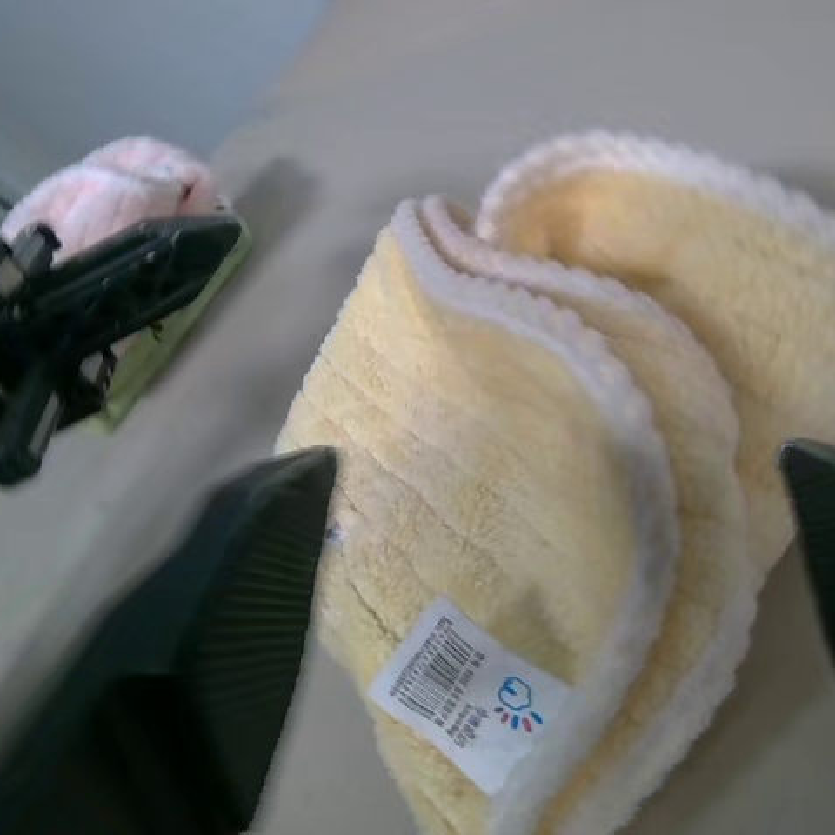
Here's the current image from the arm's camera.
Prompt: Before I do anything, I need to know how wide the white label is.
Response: 0.9 inches

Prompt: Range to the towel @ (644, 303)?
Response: 5.2 inches

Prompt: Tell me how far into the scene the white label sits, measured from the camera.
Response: 5.1 inches

